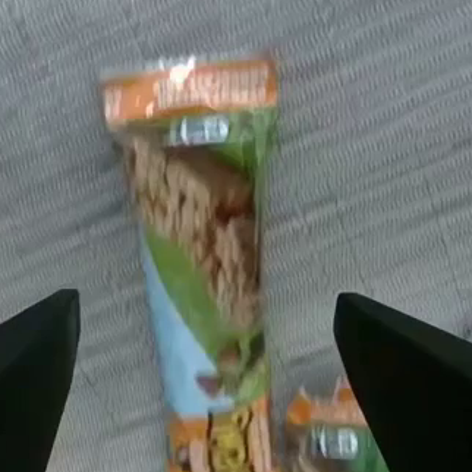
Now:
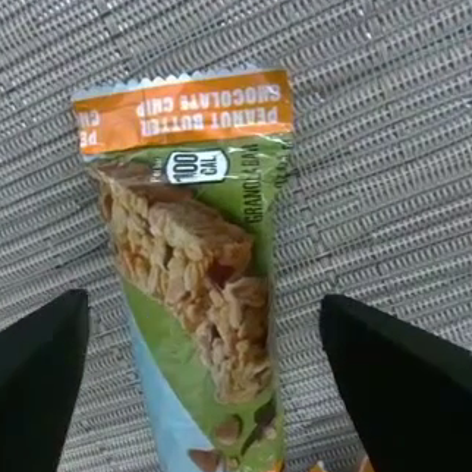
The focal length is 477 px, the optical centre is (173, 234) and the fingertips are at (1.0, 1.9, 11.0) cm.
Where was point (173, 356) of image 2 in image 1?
[183, 289]
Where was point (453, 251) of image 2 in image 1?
[397, 205]
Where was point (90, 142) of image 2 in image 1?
[113, 113]
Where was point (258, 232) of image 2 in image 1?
[254, 183]
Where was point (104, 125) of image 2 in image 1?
[126, 99]
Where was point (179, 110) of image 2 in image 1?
[188, 88]
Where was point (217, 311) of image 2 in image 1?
[222, 248]
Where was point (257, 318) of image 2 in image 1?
[253, 255]
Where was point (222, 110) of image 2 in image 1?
[222, 88]
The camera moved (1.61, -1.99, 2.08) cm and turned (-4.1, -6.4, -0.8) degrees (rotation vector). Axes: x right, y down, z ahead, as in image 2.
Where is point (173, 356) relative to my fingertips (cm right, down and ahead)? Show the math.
In image 1: (183, 289)
Lens distortion: small
With the camera's turn undone = (183, 289) rotated by (4.1, 6.4, 0.8) degrees = (236, 255)
Parallax in y = 255 - 356 = -101 px
Pixels from centre = 255 - 234 = 21 px
Depth = (focal length × move down - pixels from centre × move ahead) / parallax = (477 × (-1.99) - 21 × 2.08) / (-101) = (-949.23 - 43.68) / (-101) = -992.91 / (-101) = 9.8 cm
Right of the camera = (x - centre x) × depth / focal length = (173 - 173) × 9.8 / 477 = 0.0 cm
Down from the camera = (y - centre y) × depth / focal length = (356 - 234) × 9.8 / 477 = 2.5 cm
From the fingertips = (right, down, depth) - fingertips = (0.0, 2.5, 9.8) - (1.0, 1.9, 11.0) = (-1.0, 0.6, -1.2) cm
Between the fingers? yes
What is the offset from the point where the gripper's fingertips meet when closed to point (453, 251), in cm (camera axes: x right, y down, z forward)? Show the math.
In image 1: (397, 205)
Lens distortion: small
With the camera's turn undone = (397, 205) rotated by (4.1, 6.4, 0.8) degrees = (469, 171)
Parallax in y = 171 - 251 = -80 px
Pixels from centre = 171 - 234 = -63 px
Depth = (focal length × move down - pixels from centre × move ahead) / parallax = (477 × (-1.99) - (-63) × 2.08) / (-80) = (-949.23 - (-131.04)) / (-80) = -818.19 / (-80) = 10.2 cm
Right of the camera = (x - centre x) × depth / focal length = (453 - 173) × 10.2 / 477 = 6.0 cm
Down from the camera = (y - centre y) × depth / focal length = (251 - 234) × 10.2 / 477 = 0.4 cm
From the fingertips = (right, down, depth) - fingertips = (6.0, 0.4, 10.2) - (1.0, 1.9, 11.0) = (5.0, -1.5, -0.8) cm
Between the fingers? no
